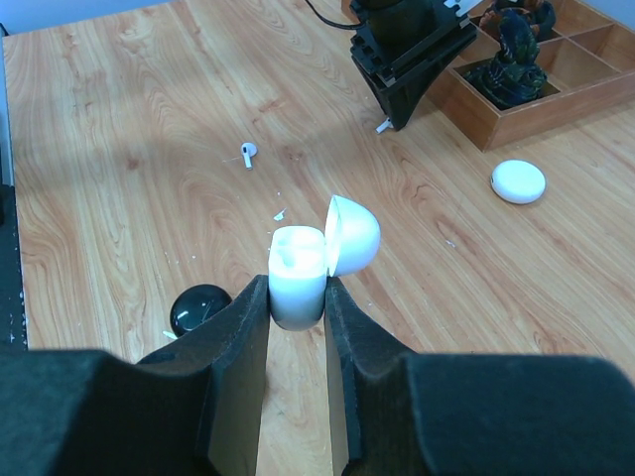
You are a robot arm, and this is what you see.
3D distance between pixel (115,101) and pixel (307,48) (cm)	26.2
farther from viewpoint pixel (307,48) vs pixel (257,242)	pixel (307,48)
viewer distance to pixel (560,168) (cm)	40.5
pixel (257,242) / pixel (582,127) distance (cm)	39.6
